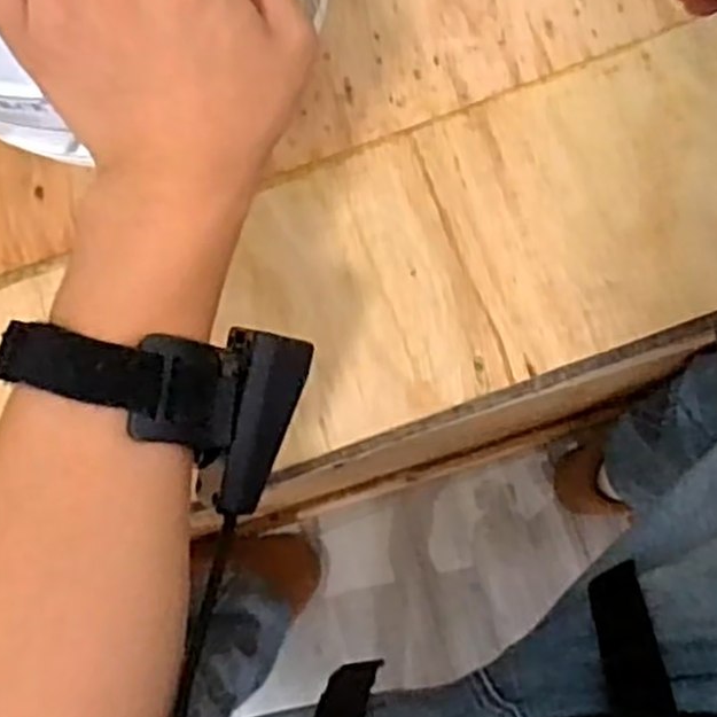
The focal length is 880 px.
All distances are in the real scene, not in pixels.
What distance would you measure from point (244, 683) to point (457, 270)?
575 millimetres

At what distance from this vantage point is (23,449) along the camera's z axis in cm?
29.5

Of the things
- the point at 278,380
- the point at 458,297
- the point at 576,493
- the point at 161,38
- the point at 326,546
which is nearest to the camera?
the point at 161,38

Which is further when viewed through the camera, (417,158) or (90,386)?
(417,158)

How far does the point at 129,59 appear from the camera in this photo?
0.291 m

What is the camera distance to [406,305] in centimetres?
44.6

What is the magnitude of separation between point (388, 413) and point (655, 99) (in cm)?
21.7

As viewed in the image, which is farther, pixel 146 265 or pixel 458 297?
pixel 458 297

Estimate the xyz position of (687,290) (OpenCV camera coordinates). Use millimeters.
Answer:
(164, -33, 424)

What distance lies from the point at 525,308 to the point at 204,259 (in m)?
0.185

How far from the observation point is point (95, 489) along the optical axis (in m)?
0.288

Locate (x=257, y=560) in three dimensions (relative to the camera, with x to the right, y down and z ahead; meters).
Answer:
(-0.099, 0.201, 0.938)

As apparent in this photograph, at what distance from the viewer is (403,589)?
104.2cm

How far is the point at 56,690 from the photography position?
27.4 cm

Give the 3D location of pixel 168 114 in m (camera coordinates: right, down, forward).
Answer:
(-0.064, -0.082, 0.299)

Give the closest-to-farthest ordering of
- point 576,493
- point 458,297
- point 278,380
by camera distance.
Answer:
point 278,380 < point 458,297 < point 576,493

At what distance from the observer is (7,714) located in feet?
0.870

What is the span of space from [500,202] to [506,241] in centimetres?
2.2

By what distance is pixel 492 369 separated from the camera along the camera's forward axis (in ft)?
1.421

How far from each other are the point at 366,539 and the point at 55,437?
0.797m

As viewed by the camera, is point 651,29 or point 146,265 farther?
point 651,29

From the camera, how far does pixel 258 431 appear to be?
0.345 meters

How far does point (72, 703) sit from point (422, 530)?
0.792m
